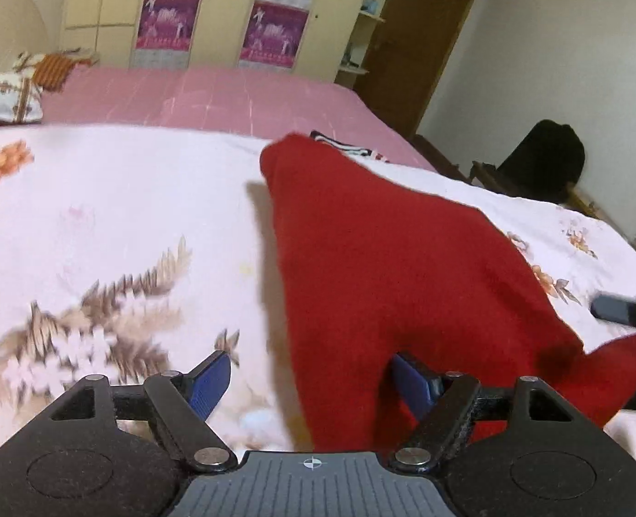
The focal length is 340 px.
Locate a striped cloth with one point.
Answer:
(350,148)

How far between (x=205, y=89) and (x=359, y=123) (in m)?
0.636

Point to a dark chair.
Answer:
(542,164)

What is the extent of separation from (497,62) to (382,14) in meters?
1.021

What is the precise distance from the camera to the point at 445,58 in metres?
2.661

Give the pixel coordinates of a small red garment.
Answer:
[373, 270]

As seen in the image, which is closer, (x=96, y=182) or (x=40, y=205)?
(x=40, y=205)

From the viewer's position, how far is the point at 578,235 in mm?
512

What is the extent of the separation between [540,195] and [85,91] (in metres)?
2.576

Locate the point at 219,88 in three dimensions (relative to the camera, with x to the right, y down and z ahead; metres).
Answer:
(-0.389, -0.687, 1.211)

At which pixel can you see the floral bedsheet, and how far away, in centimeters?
(84, 233), 20.3 centimeters

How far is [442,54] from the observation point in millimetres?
2621

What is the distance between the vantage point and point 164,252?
0.213 m

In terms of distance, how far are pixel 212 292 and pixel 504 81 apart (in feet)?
9.583

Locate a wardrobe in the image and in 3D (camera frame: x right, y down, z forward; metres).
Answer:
(221, 13), at (-0.601, -1.577, 1.712)

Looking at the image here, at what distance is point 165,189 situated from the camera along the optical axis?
264mm

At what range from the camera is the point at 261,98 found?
4.015ft

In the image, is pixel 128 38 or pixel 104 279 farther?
pixel 128 38

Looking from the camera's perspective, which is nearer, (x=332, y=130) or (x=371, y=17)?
(x=332, y=130)

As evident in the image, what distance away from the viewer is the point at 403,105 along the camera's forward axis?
2.954m

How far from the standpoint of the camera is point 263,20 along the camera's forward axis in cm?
182.8

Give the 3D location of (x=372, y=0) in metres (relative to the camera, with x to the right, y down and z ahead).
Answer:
(0.437, -2.070, 2.134)

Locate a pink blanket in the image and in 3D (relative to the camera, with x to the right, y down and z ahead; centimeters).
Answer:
[221,96], at (-35.2, -60.7, 113.4)
